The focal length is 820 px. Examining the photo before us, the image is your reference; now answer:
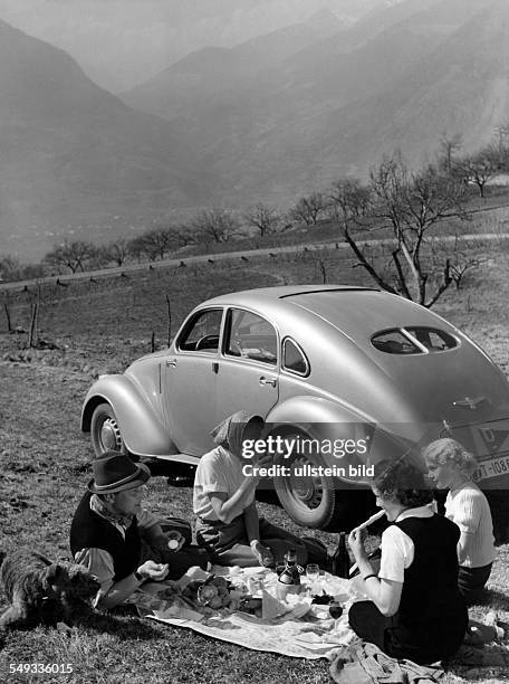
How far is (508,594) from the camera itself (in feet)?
18.5

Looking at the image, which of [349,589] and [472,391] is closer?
[349,589]

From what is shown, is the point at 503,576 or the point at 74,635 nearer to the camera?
the point at 74,635

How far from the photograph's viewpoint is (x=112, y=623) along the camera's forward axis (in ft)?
16.3

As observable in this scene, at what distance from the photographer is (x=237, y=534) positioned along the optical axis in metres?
5.95

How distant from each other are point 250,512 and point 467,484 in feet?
5.44

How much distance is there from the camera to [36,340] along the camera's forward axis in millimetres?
25891

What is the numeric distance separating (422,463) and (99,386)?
404cm

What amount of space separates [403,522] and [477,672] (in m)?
1.02

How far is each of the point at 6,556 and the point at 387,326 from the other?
3.52m

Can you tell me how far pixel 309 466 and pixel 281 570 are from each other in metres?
1.32

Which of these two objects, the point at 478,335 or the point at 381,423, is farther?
the point at 478,335

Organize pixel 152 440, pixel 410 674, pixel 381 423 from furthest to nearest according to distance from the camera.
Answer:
pixel 152 440
pixel 381 423
pixel 410 674

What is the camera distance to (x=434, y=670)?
430 cm

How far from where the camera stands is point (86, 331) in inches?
1406

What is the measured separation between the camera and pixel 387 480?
160 inches

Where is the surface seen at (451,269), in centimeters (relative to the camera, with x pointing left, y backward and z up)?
(-894, -3741, 327)

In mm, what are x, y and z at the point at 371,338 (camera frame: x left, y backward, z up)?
(-963, -6805, 32)

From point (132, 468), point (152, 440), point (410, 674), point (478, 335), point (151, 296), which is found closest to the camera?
point (410, 674)

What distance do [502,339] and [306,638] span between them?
19.3 metres

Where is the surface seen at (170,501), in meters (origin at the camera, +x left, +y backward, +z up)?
(0.82, -7.97, -1.54)

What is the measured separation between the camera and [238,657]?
4.59 metres

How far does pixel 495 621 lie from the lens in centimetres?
492
